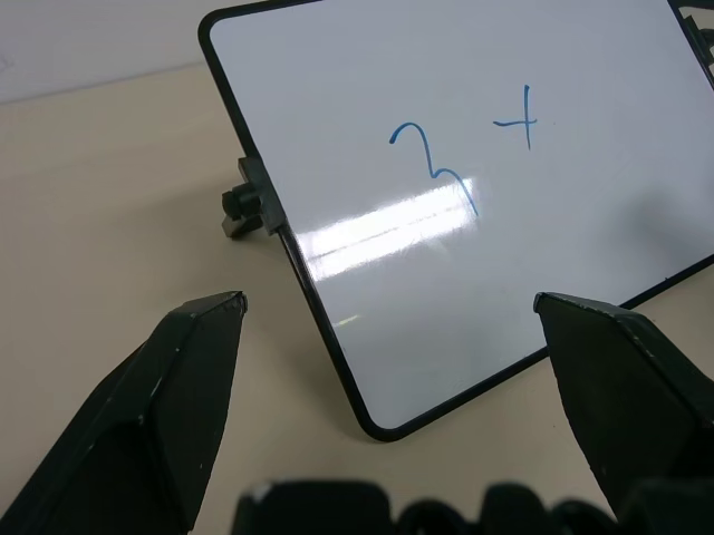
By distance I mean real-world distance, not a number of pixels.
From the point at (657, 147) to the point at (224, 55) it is 23.8 centimetres.
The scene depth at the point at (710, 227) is 24.9 centimetres.
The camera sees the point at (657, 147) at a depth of 24.9 centimetres.
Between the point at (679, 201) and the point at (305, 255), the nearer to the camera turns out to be the point at (305, 255).
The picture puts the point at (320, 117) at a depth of 19.7 centimetres.
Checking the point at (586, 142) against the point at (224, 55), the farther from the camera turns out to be the point at (586, 142).
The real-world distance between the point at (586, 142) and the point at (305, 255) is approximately 16.6 centimetres.
